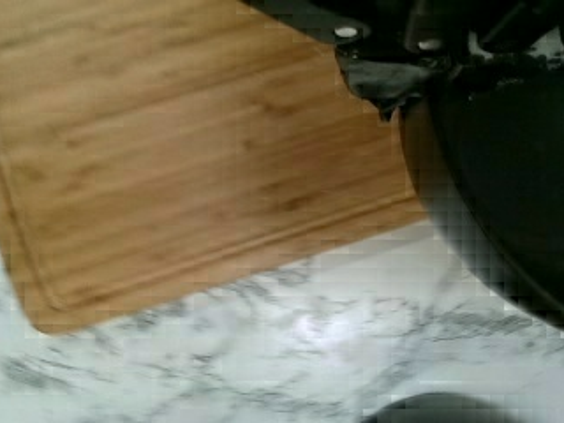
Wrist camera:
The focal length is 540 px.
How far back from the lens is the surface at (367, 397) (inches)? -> Around 14.6 inches.
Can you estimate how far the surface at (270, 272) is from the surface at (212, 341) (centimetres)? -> About 6.1 centimetres.
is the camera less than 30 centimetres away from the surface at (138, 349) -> no
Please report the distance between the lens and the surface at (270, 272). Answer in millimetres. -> Close to 384 millimetres.
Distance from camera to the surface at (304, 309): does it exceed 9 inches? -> yes
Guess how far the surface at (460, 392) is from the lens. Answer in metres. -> About 0.368 metres from the camera.
